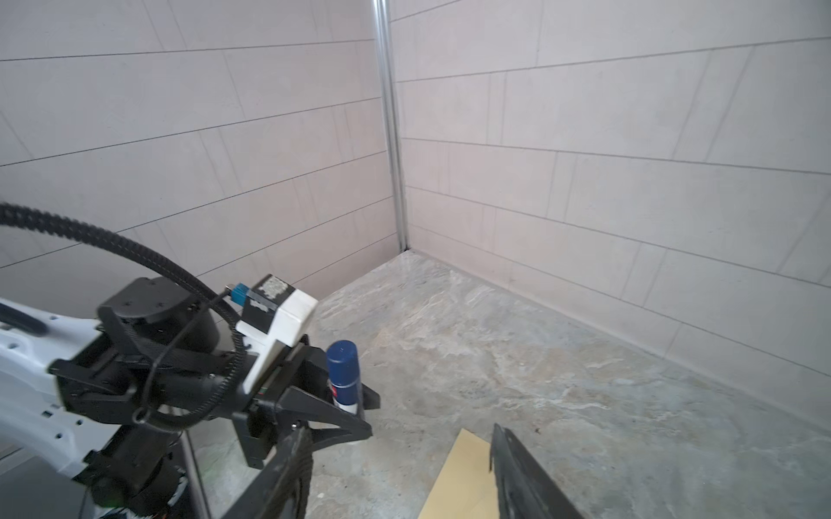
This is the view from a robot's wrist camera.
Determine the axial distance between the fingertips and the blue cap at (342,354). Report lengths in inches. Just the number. 4.7
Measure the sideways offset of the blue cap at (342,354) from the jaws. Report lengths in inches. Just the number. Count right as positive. -1.7
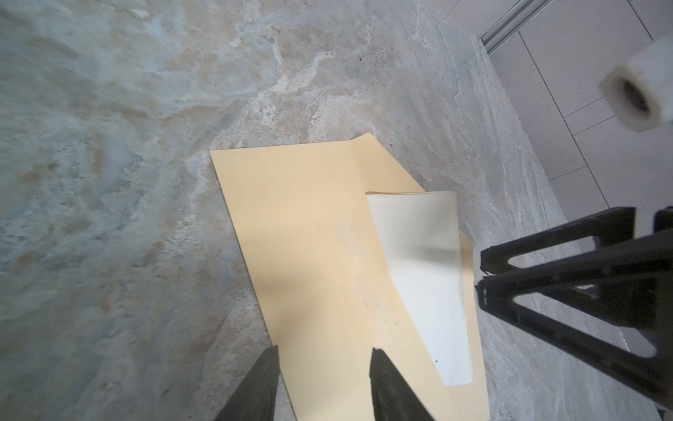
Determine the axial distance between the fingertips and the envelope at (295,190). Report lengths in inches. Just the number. 3.4
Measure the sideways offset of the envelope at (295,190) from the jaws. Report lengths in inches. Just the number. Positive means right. -0.7
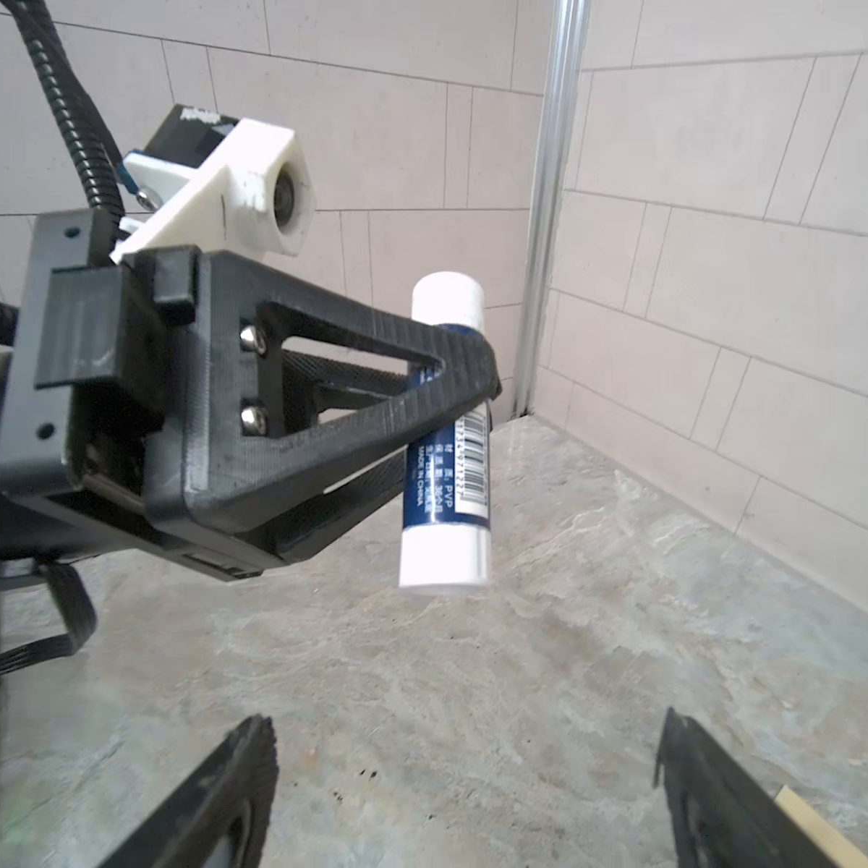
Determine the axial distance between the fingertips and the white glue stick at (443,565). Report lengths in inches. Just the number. 1.6
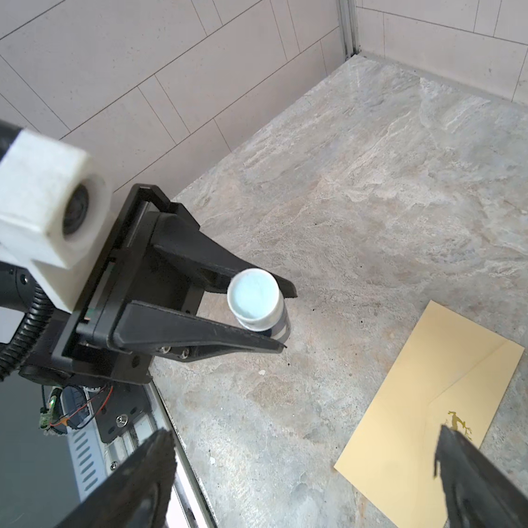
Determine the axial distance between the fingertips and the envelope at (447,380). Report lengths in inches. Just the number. 8.0
